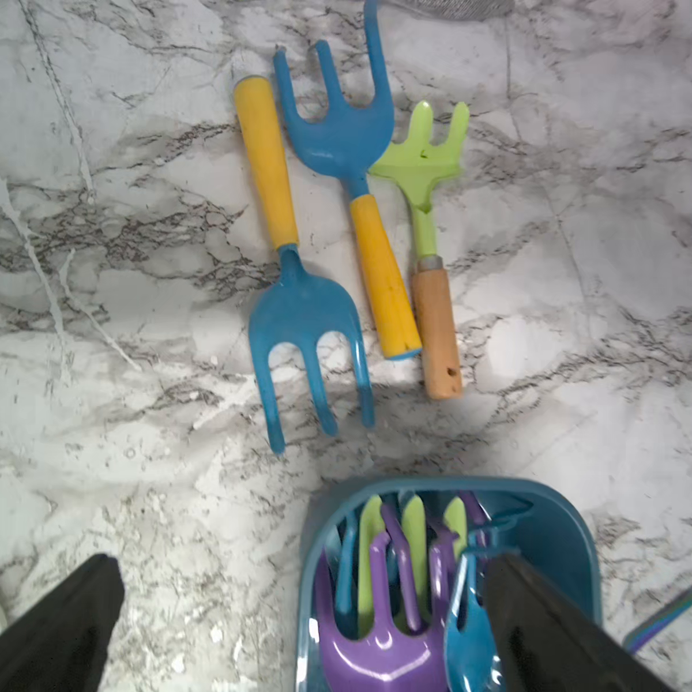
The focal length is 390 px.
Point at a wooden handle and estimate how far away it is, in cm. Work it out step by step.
Position in the image: (428, 282)
Edges: (428, 270), (446, 398)
Size in pixels = √((446 - 428)² + (398 - 270)²) = 129 px
Actual size ≈ 7.8 cm
Distance = focal length · actual size / size in pixels = 390 · 7.8 / 129 = 23.6 cm
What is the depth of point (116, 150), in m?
0.237
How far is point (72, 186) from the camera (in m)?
0.231
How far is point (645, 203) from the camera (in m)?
0.310
